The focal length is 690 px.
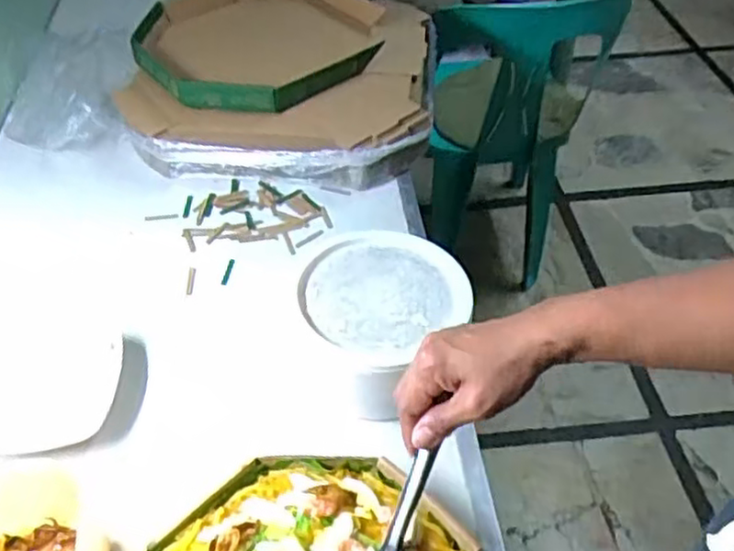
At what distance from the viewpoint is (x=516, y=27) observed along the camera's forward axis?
1.208m

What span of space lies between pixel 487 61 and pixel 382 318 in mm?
1195

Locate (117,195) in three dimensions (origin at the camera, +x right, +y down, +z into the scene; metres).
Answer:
(-0.328, -0.106, 0.897)

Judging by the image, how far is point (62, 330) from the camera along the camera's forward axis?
72.2cm

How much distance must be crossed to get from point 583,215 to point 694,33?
102.0cm

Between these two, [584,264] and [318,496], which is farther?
[584,264]

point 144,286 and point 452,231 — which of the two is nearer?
point 144,286

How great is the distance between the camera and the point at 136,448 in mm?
633

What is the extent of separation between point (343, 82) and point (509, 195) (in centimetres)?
110.4

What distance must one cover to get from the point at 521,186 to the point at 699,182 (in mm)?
481

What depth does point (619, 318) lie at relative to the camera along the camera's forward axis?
17.03 inches

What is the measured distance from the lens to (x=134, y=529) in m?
0.583

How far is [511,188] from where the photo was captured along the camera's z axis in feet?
6.352

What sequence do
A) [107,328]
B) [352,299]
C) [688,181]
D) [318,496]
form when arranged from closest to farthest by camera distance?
[318,496]
[352,299]
[107,328]
[688,181]

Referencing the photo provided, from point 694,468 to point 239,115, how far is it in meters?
1.128

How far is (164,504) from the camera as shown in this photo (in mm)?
609

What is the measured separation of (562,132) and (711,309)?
105.8 centimetres

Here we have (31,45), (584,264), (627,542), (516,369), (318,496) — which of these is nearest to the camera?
(516,369)

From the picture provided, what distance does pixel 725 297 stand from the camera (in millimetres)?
409

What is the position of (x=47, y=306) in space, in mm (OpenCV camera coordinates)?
(-354, 34, 756)

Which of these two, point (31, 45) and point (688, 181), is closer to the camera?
point (31, 45)

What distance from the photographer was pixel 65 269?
80.8cm

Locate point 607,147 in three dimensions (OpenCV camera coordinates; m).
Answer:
(0.695, -0.371, 2.023)
